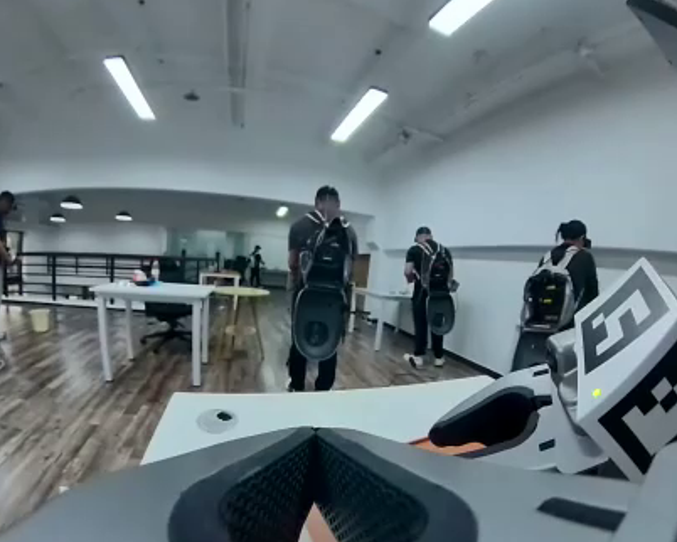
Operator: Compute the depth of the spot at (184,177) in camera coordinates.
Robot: It's about 3740 millimetres away.
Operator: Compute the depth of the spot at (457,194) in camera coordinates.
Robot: It's about 3287 millimetres away.
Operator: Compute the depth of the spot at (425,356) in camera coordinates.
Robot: It's about 3052 millimetres away.
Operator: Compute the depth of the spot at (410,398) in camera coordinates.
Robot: It's about 492 millimetres away.
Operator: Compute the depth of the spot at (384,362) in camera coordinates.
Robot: It's about 2740 millimetres away.
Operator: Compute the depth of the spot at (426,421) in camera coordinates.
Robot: It's about 405 millimetres away.
